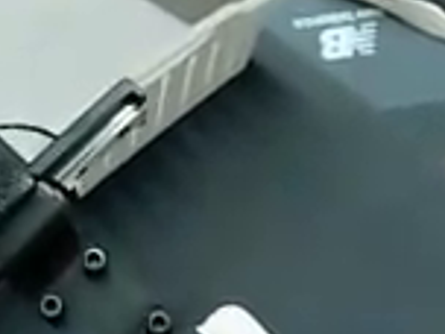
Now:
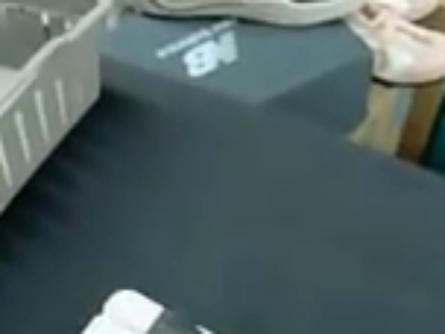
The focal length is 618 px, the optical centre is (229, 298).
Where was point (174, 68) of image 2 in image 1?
[308, 44]
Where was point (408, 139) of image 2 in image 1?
out of view
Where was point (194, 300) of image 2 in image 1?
out of view
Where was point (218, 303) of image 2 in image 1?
out of view
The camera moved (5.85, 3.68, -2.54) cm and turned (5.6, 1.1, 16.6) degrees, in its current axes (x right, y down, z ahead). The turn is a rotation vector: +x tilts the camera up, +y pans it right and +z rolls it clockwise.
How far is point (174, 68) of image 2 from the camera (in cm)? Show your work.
Same point in image 1: (308, 44)
Lens distortion: too large to triangulate
Depth by eye ≈ 62.7 cm
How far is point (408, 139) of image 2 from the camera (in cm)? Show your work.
Same point in image 1: out of view, so can't triangulate
Depth by eye ≈ 116.6 cm
